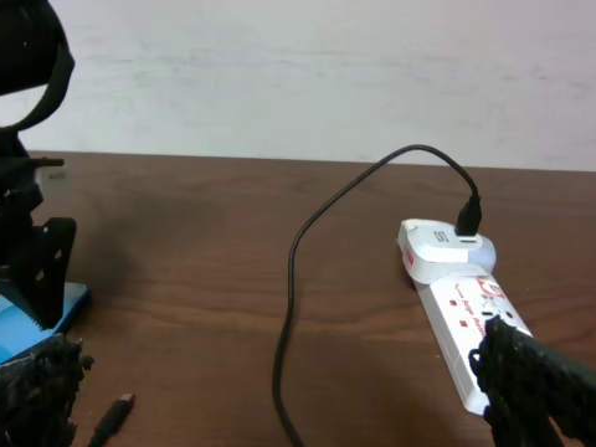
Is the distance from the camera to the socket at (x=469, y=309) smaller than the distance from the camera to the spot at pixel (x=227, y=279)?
Yep.
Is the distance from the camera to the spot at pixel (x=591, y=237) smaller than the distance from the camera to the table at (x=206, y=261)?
Nope.
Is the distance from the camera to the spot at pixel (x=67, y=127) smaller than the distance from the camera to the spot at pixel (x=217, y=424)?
Nope.
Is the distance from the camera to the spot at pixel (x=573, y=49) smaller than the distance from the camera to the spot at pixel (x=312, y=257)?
Nope.
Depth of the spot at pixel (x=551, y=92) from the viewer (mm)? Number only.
574
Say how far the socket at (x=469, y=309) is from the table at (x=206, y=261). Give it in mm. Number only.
231
